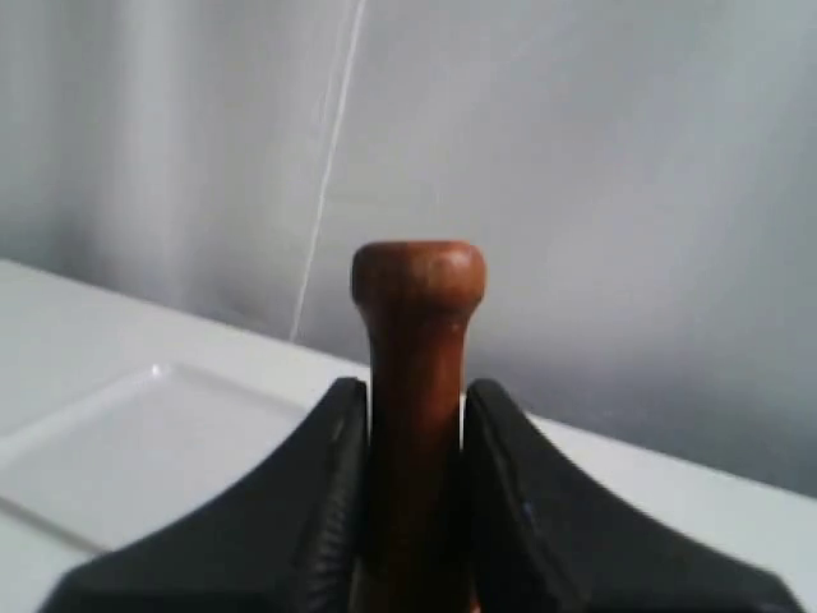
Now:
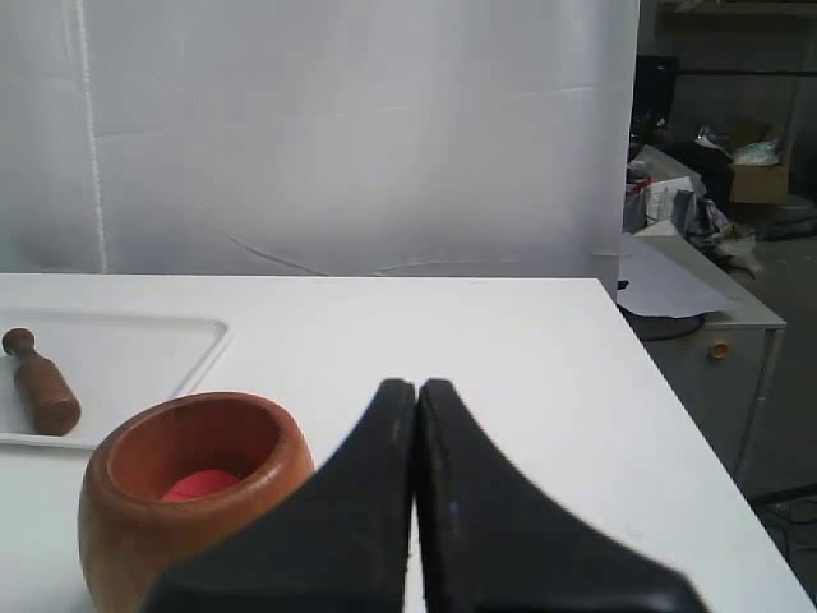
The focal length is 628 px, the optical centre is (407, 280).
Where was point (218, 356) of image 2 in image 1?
hidden
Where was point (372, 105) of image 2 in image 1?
[645, 230]
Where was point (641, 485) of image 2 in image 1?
out of view
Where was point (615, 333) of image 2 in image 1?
out of view
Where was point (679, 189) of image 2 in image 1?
out of view
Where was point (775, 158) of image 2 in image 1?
out of view
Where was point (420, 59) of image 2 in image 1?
[728, 190]
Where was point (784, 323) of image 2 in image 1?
out of view
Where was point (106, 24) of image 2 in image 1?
[370, 88]
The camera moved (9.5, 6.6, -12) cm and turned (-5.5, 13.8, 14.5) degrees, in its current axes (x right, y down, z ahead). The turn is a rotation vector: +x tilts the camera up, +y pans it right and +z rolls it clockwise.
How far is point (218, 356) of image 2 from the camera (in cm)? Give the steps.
In image 1: hidden, so can't triangulate
Depth ≈ 57.0 cm
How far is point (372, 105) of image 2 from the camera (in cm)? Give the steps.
In image 1: (645, 230)
Lens distortion: small
With the camera's turn undone = (645, 230) rotated by (5.5, -13.8, -14.5) degrees = (461, 136)
Shift in x = 461 − 372 = 89 px
Pixels from centre = 461 − 407 = 54 px
Depth = (focal length × move right − pixels from centre × move ahead) ÷ shift = (628 × 9.5 − 54 × (-12)) ÷ 89 = (5966 − (-648)) ÷ 89 = 6614 ÷ 89 = 74.3 cm
